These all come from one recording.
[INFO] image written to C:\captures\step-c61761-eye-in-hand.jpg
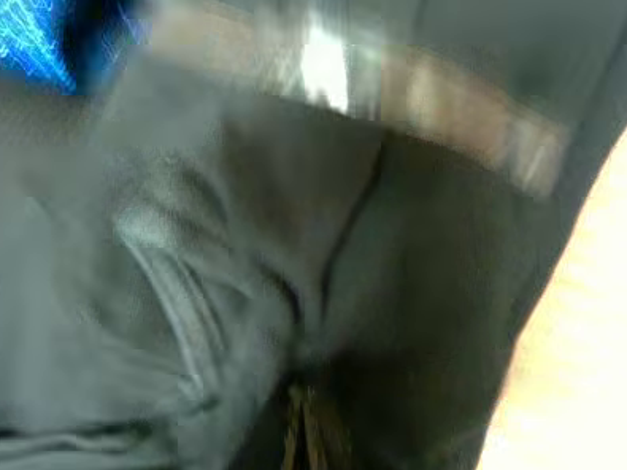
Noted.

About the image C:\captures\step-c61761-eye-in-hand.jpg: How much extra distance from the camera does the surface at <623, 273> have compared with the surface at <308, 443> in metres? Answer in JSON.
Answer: {"estimate_m": 0.117}
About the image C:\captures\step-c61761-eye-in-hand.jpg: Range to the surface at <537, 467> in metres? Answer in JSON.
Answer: {"estimate_m": 0.199}
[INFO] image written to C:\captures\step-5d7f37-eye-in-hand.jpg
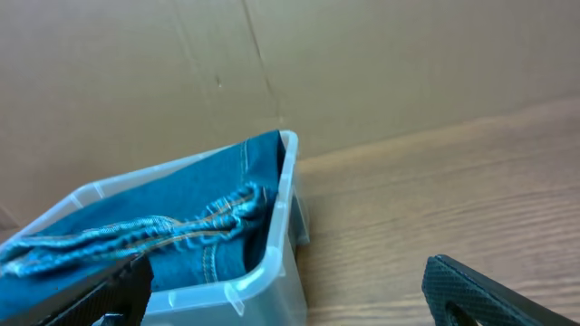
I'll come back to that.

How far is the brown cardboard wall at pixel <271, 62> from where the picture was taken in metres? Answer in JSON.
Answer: {"estimate_m": 0.577}
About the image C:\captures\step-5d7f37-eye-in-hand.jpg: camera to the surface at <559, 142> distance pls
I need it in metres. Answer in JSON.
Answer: {"estimate_m": 0.421}
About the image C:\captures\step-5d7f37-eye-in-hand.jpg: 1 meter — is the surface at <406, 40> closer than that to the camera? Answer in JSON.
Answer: {"estimate": true}
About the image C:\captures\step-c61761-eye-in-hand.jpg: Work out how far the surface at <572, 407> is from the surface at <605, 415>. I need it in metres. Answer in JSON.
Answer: {"estimate_m": 0.012}
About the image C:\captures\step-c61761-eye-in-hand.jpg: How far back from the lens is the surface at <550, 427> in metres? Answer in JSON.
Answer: {"estimate_m": 0.196}
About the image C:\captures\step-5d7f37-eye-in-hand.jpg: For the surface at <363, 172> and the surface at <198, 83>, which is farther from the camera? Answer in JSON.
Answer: {"estimate": "surface at <198, 83>"}
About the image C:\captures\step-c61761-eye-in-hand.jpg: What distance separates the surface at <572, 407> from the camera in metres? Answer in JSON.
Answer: {"estimate_m": 0.195}
